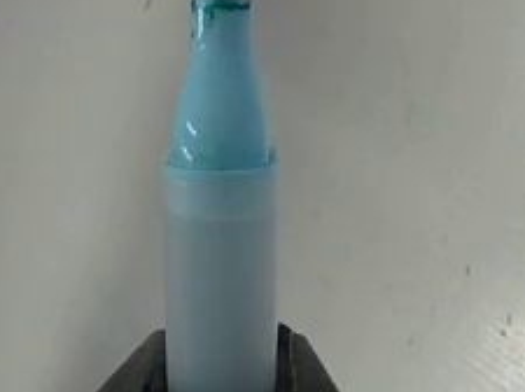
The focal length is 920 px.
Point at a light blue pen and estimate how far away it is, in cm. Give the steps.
Pixel: (220, 166)
Edge pixels: (166, 340), (276, 340)
Apparent size = 276 - 166 = 110 px
Real size ≈ 1.4 cm
Depth = focal length × real size / apparent size = 920 × 1.4 / 110 = 11.7 cm
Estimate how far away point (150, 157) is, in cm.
52.4
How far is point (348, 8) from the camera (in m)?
0.42
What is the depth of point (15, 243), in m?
0.64
